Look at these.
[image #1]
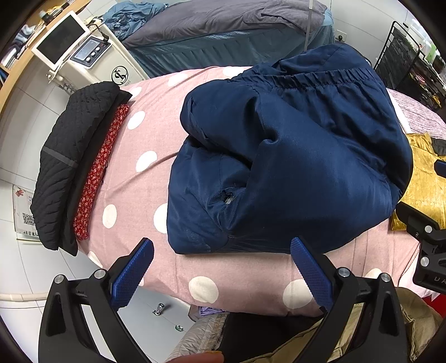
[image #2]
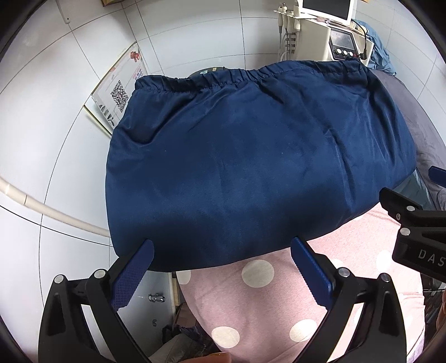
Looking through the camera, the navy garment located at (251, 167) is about 7.8 inches away.
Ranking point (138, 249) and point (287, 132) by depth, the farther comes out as point (287, 132).
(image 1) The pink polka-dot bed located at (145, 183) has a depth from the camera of 15.7 inches.
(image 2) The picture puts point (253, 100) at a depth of 9.4 inches.
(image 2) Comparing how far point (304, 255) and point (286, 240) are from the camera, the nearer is point (304, 255).
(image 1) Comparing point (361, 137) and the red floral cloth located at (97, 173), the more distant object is the red floral cloth located at (97, 173).
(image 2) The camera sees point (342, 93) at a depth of 8.9 inches.
